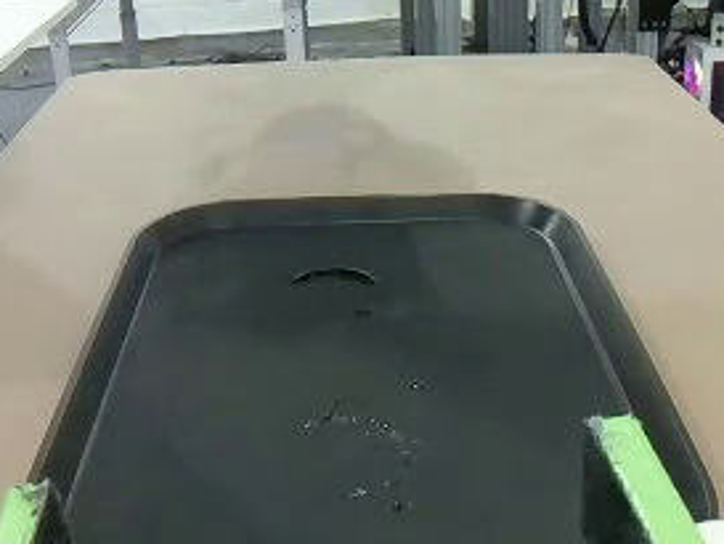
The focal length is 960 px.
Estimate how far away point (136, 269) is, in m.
0.541
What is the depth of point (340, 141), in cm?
72.5
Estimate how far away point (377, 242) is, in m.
0.572
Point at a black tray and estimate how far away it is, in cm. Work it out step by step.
Location: (327, 407)
Edge pixels: (55, 423), (670, 400)
Size in the image = sqrt((670 - 55)^2 + (423 - 400)^2) = 615 px
Physical size: about 26.7 cm
Distance = focal length * physical size / size in the image = 960 * 26.7 / 615 = 41.7 cm
